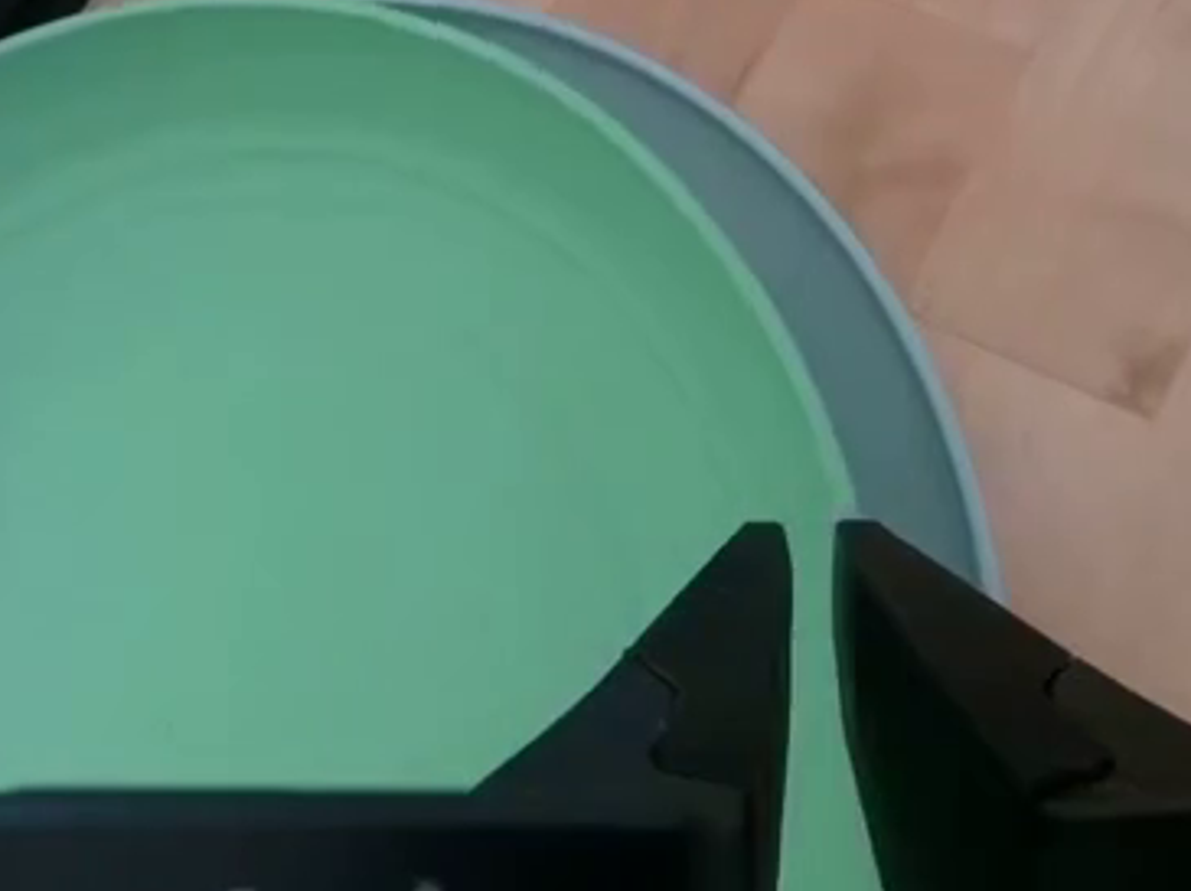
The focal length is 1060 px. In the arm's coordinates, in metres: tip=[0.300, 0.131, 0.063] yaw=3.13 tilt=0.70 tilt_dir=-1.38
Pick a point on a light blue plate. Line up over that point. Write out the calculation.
Light blue plate: at (912, 393)
Spot straight below the gripper: (844, 654)
Error right in the image ~ 0.014 m
Error up in the image ~ 0.038 m
Image right, in the arm's axes = (cos(yaw), sin(yaw)) = (cos(3.13), sin(3.13)) = (-1.000, 0.012)
Image up, in the arm's axes = (-sin(yaw), cos(yaw)) = (-0.012, -1.000)
Move = error right * image right + error up * image up = 0.014 * (-1.000, 0.012) + 0.038 * (-0.012, -1.000) = (-0.014, -0.038) m
Goal = tip + move = (0.300, 0.131) + (-0.014, -0.038) = (0.286, 0.093) m
Distance to move = sqrt((-0.014)**2 + (-0.038)**2) = 0.040 m
Lined up before the move (within 0.02 m)? 0.040 >= 0.02, so no
